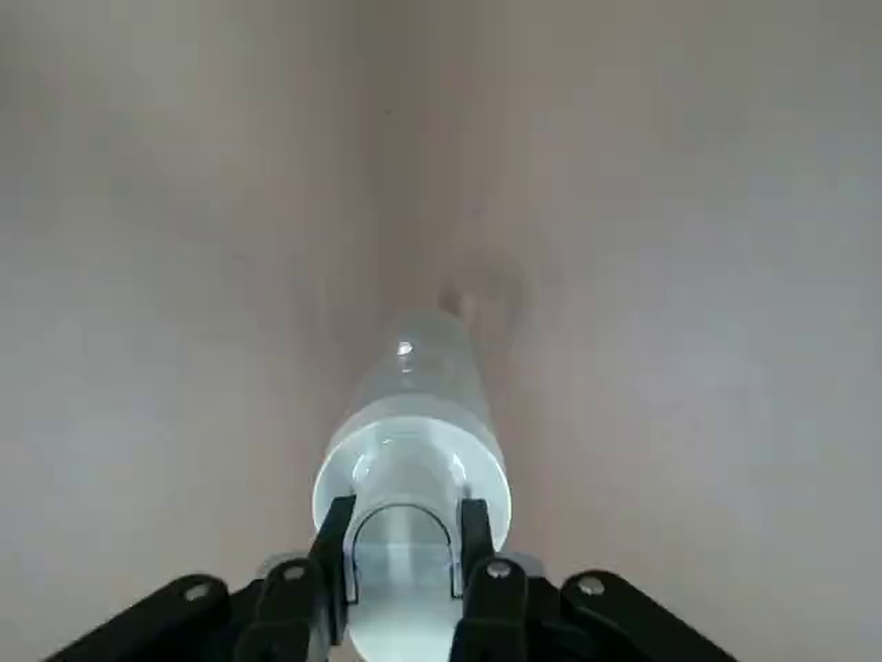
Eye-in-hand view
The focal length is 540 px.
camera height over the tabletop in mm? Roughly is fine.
431
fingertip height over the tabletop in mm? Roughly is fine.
286
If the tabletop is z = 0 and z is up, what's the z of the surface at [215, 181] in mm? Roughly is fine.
0
